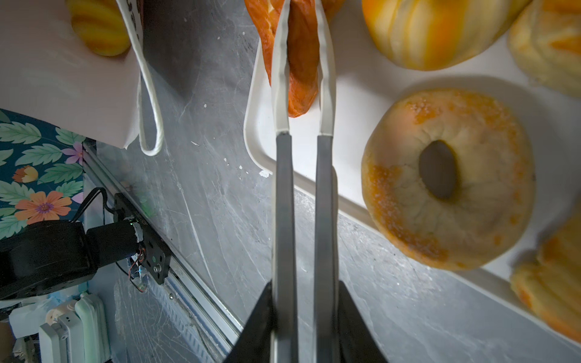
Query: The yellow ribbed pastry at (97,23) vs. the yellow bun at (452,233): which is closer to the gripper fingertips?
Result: the yellow bun
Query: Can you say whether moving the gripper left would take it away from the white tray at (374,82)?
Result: yes
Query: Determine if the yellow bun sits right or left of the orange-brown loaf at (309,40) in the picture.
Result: right
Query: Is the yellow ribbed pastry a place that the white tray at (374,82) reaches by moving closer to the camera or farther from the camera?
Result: farther
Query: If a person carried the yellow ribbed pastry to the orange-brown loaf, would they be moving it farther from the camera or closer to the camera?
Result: closer
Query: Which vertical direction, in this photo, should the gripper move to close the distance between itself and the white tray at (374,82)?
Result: up
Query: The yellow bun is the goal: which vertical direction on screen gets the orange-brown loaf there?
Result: down
